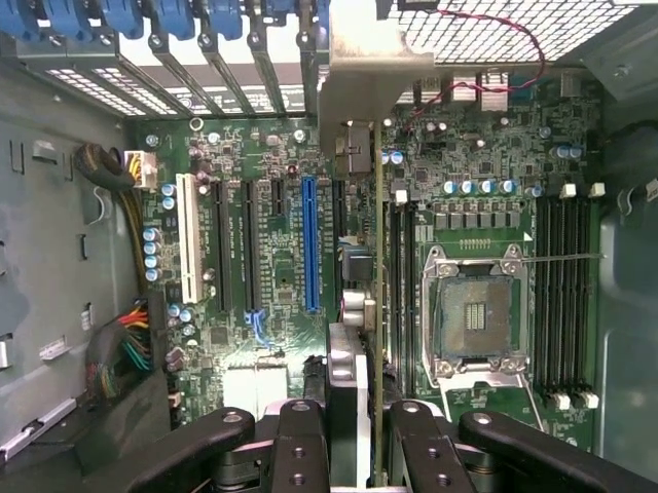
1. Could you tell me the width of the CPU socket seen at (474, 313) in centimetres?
7.6
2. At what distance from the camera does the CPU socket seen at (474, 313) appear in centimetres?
28.7
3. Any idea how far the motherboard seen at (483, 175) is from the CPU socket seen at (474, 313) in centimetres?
9.8
